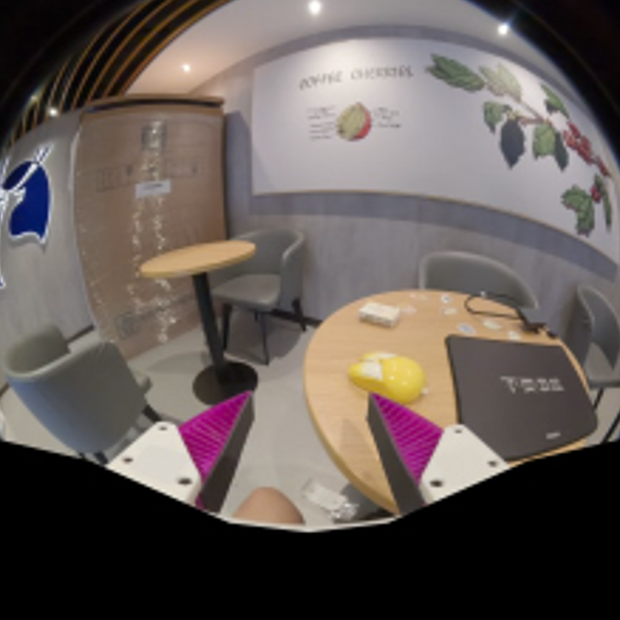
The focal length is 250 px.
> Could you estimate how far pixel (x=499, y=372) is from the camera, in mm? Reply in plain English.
I'd say 273 mm.
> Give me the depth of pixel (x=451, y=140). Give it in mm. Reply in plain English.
I'd say 937 mm.
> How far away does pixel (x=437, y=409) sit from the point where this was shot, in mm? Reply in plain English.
I'd estimate 242 mm.
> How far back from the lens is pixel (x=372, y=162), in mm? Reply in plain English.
1235 mm.
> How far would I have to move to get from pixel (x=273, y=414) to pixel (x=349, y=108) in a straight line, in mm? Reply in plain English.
That's roughly 1809 mm.
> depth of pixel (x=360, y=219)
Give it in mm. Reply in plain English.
Somewhere near 1455 mm.
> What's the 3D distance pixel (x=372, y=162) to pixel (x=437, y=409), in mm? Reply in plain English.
Around 1409 mm.
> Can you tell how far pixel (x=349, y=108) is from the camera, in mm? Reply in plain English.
Looks like 1117 mm.
